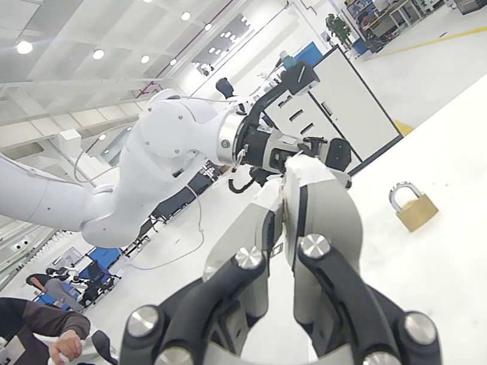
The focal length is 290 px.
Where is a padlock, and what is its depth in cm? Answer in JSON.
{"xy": [419, 209], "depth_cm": 36.7}
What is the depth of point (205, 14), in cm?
619.4
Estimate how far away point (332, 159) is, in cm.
36.1
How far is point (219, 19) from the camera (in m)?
6.204
